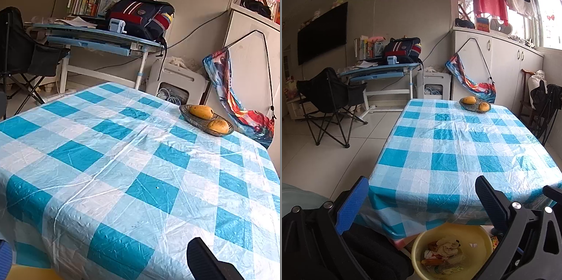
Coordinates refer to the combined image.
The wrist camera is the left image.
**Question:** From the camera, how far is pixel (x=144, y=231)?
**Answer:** 7.7 inches

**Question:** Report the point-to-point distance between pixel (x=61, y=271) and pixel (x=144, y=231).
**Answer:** 5.5 inches

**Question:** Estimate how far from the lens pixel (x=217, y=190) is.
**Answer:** 11.9 inches

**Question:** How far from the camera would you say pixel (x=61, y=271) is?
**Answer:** 9.4 inches

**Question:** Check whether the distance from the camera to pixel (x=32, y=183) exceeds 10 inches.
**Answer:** Nope

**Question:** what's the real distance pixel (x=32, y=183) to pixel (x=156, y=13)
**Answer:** 48.4 inches

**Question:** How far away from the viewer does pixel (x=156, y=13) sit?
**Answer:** 44.9 inches

